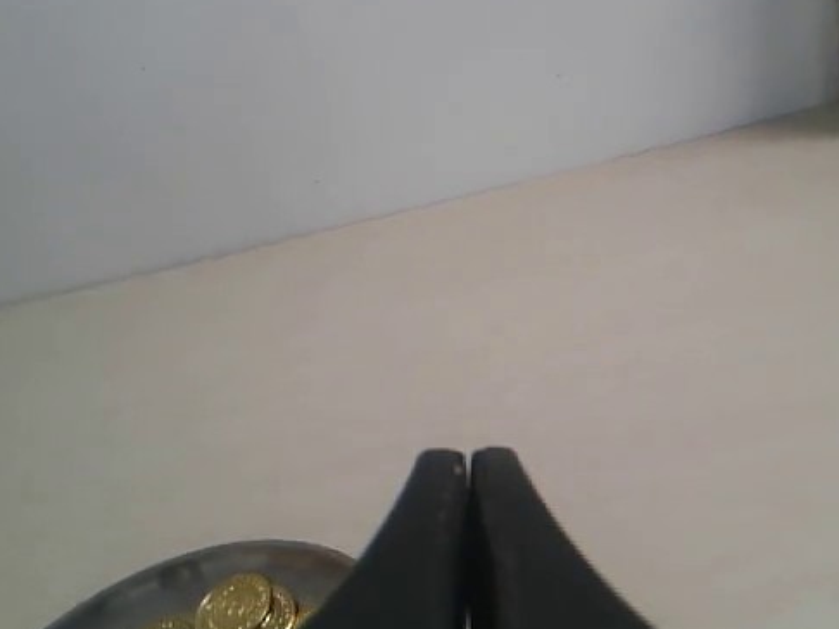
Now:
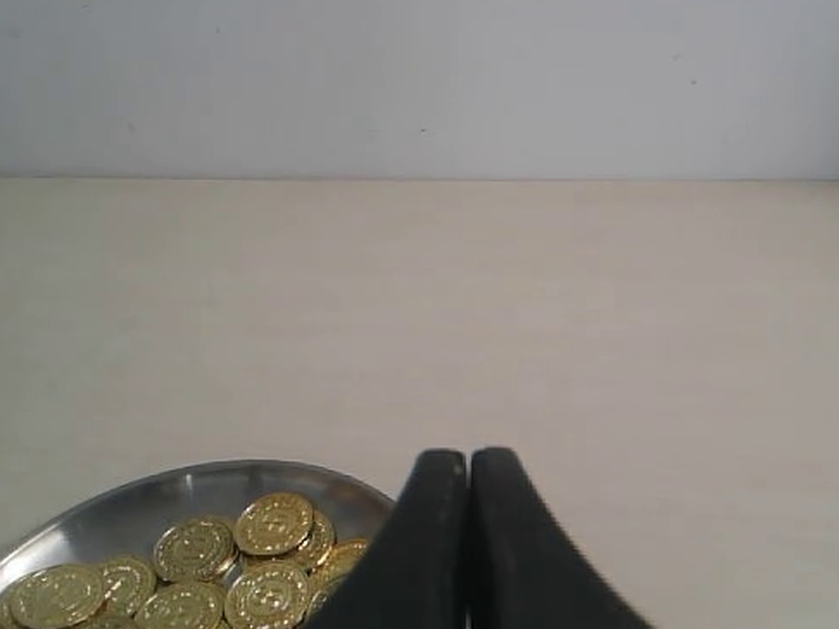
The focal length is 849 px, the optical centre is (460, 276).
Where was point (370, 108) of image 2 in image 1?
[257, 171]
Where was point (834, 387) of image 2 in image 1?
[748, 330]
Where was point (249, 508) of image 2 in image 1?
[206, 599]
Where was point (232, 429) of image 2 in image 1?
[178, 523]
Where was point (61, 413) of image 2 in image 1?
[3, 552]
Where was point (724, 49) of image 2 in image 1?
[578, 35]
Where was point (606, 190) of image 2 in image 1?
[505, 195]
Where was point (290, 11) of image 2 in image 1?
[153, 96]
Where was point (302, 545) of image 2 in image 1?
[265, 621]
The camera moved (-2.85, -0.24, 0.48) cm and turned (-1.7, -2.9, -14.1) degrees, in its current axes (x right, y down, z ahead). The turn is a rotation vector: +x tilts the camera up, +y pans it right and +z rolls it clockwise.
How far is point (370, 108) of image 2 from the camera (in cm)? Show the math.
In image 1: (257, 171)
Lens distortion: small
Corrected for the turn = (257, 171) rotated by (1.7, 2.9, 14.1) degrees = (335, 106)
Parallax in x = 335 − 370 = -35 px
Pixels from centre = 335 − 460 = -125 px
Depth = (focal length × move right − pixels from centre × move ahead) ÷ parallax = (849 × (-2.85) − (-125) × 0.48) ÷ (-35) = (-2419.65 − (-60)) ÷ (-35) = -2359.65 ÷ (-35) = 67.4 cm
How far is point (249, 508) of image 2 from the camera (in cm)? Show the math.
In image 1: (206, 599)
Lens distortion: small
Corrected for the turn = (206, 599) rotated by (1.7, 2.9, 14.1) degrees = (188, 502)
Parallax in x = 188 − 249 = -61 px
Pixels from centre = 188 − 460 = -272 px
Depth = (focal length × move right − pixels from centre × move ahead) ÷ parallax = (849 × (-2.85) − (-272) × 0.48) ÷ (-61) = (-2419.65 − (-130.56)) ÷ (-61) = -2289.09 ÷ (-61) = 37.5 cm
